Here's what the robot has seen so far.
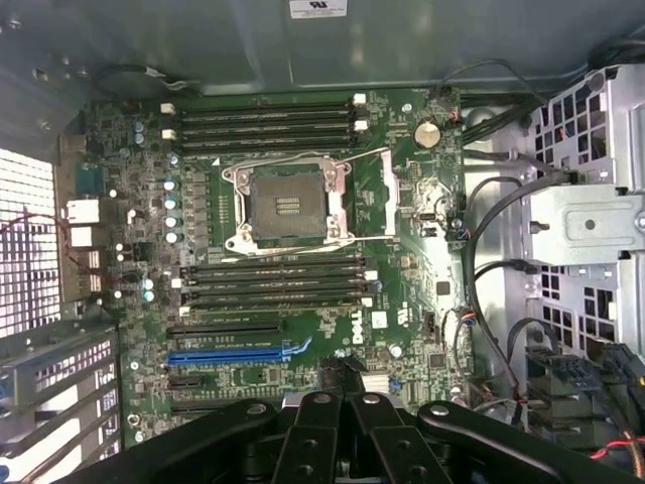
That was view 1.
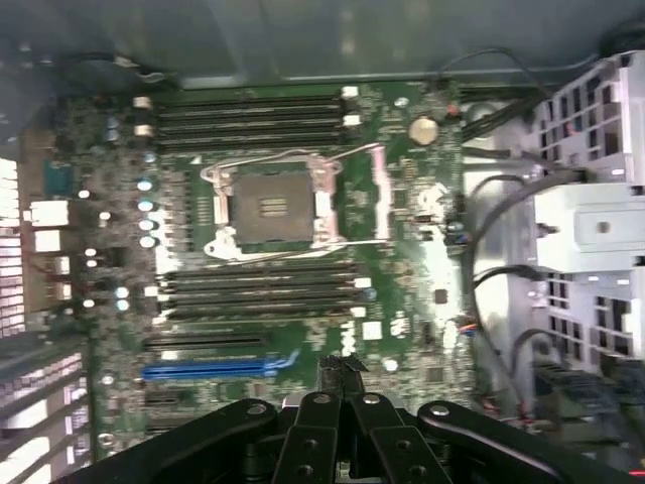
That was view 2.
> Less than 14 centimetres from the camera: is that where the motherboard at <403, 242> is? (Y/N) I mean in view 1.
N.
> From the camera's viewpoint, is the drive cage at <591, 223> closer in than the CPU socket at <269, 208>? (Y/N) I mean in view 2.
Y.
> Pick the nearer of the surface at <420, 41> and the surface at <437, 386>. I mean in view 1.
The surface at <420, 41>.
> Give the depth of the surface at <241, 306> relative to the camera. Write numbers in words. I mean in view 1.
Thirty-one centimetres.
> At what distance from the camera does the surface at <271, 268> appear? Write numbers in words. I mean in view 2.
Twenty-nine centimetres.
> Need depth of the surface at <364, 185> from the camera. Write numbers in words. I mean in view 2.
Twenty-nine centimetres.
